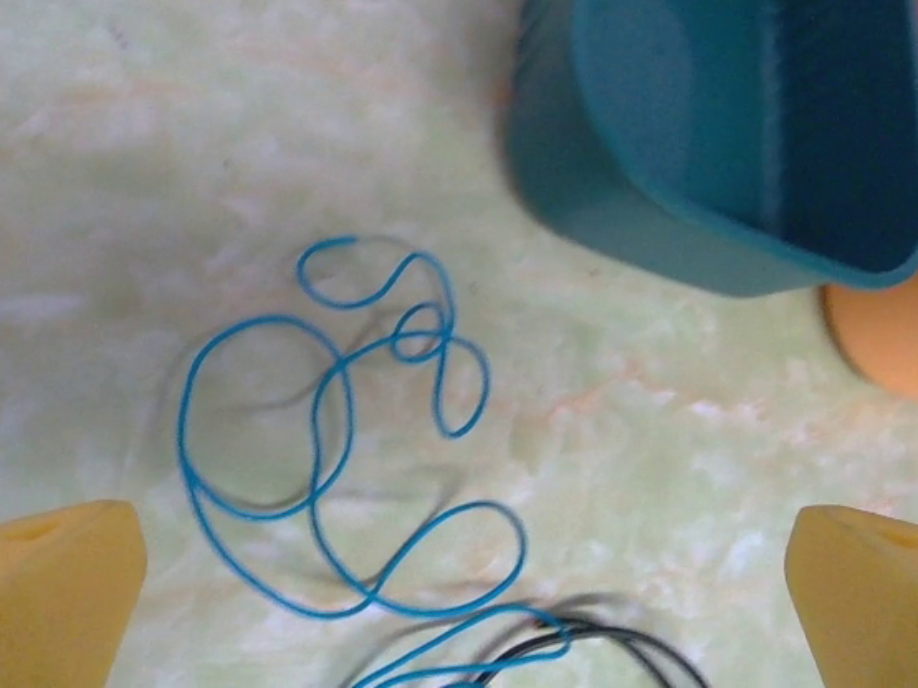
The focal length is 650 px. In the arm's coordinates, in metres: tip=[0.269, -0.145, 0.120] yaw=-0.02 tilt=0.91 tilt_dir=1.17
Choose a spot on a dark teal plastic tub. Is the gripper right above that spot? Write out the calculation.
Dark teal plastic tub: at (718, 128)
Where the gripper would land: (308, 498)
Error right in the image: about 0.171 m
Error up in the image: about 0.162 m
Image right, in the arm's axes = (cos(yaw), sin(yaw)) = (cos(-0.02), sin(-0.02)) = (1.000, -0.020)
Image up, in the arm's axes = (-sin(yaw), cos(yaw)) = (0.020, 1.000)
Move = error right * image right + error up * image up = 0.171 * (1.000, -0.020) + 0.162 * (0.020, 1.000) = (0.174, 0.159) m
Goal = tip + move = (0.269, -0.145) + (0.174, 0.159) = (0.443, 0.014) m
Distance to move = sqrt(0.174^2 + 0.159^2) = 0.236 m
Lined up (within 0.02 m)? 0.236 >= 0.02, so no
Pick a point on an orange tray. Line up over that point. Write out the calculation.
Orange tray: at (913, 336)
Where the gripper would land: (308, 498)
Error right in the image: about 0.227 m
Error up in the image: about 0.064 m
Image right, in the arm's axes = (cos(yaw), sin(yaw)) = (cos(-0.02), sin(-0.02)) = (1.000, -0.020)
Image up, in the arm's axes = (-sin(yaw), cos(yaw)) = (0.020, 1.000)
Move = error right * image right + error up * image up = 0.227 * (1.000, -0.020) + 0.064 * (0.020, 1.000) = (0.228, 0.059) m
Goal = tip + move = (0.269, -0.145) + (0.228, 0.059) = (0.497, -0.086) m
Distance to move = sqrt(0.228^2 + 0.059^2) = 0.236 m
Lined up to begin with (within 0.02 m)? 0.236 >= 0.02, so no
